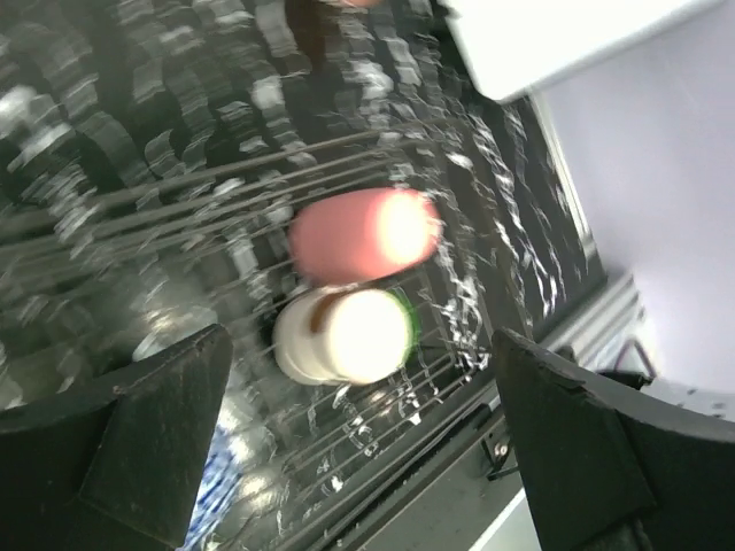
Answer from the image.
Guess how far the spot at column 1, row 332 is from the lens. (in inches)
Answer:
11 in
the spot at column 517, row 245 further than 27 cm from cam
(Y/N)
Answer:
Y
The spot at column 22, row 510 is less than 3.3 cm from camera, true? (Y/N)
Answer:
N
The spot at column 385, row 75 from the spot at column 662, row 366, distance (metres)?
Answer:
0.67 m
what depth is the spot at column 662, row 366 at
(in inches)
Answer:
30 in
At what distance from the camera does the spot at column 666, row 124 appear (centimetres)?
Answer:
60 cm
